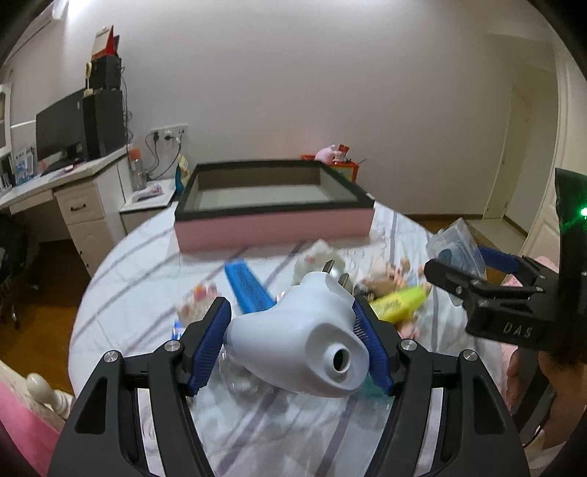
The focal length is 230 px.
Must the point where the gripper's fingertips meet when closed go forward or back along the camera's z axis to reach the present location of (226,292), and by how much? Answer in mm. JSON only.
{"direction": "forward", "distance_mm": 95}

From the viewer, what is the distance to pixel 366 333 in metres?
0.085

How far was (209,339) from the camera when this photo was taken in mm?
79

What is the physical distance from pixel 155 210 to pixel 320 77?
1.230m

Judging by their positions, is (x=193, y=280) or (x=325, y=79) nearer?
(x=193, y=280)

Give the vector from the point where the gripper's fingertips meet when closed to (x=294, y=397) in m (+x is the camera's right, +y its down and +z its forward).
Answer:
(0.005, 0.081, 0.009)

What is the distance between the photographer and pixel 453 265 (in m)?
0.136

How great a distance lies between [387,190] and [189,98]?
5.285 ft

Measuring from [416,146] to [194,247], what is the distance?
1.912 meters

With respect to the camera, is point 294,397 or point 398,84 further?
point 398,84

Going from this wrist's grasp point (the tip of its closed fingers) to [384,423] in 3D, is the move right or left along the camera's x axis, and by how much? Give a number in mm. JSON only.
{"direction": "right", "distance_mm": 72}

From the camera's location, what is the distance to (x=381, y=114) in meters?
1.341

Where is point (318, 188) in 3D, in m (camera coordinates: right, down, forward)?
(0.067, -0.117, 0.484)

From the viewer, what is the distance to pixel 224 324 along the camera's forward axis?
10.1cm

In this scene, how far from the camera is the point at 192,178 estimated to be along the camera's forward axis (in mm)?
380

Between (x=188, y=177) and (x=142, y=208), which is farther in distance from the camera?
(x=188, y=177)

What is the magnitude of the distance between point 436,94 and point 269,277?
207.0 centimetres

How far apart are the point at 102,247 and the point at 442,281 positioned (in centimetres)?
128.2

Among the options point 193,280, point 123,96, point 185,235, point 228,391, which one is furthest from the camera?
point 123,96

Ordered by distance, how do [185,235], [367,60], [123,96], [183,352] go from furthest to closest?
[367,60], [123,96], [185,235], [183,352]

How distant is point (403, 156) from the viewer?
157.4 cm

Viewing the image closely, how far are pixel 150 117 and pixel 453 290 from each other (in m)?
1.513

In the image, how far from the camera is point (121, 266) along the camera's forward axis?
0.237 meters

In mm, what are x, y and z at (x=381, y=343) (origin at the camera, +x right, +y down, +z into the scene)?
(34, 37, 72)

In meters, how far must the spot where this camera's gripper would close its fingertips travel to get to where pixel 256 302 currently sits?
0.036

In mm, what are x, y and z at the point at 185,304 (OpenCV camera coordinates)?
(-76, 47, 152)

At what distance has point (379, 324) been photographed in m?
0.083
